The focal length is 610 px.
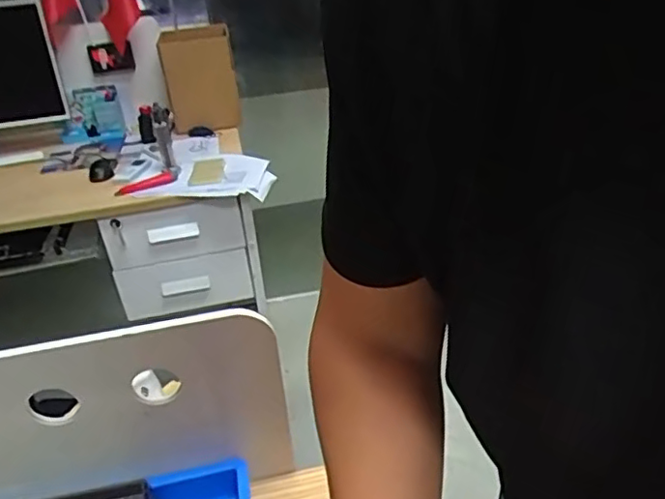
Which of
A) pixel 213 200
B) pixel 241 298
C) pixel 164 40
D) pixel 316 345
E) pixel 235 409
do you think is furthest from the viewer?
pixel 164 40

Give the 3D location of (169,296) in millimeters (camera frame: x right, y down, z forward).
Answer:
(-390, 112, 1470)

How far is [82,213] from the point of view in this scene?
1.435 m

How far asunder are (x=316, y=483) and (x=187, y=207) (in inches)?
34.06

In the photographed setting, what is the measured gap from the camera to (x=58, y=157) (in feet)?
5.340

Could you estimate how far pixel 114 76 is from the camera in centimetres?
177.9

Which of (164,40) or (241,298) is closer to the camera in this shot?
(241,298)

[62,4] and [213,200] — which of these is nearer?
[213,200]

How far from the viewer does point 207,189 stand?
4.502 ft

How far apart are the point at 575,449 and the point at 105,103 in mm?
1762

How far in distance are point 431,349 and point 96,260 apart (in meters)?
1.157

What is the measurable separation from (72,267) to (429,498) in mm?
1154

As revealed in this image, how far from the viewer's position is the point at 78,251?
1.398 metres

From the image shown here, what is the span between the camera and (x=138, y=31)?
5.541 ft

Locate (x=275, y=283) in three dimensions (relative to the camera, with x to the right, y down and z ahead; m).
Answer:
(-0.184, 0.112, 2.000)

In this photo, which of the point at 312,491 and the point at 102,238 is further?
the point at 102,238

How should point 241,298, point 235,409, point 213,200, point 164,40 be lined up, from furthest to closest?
point 164,40 > point 241,298 > point 213,200 > point 235,409

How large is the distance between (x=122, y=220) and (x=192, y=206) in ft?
0.524

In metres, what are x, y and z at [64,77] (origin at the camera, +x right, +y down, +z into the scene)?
(-0.737, -0.471, 1.687)

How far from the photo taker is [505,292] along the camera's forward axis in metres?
0.311

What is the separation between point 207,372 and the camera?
623mm

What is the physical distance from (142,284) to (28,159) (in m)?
0.484

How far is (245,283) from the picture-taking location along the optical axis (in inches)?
60.03
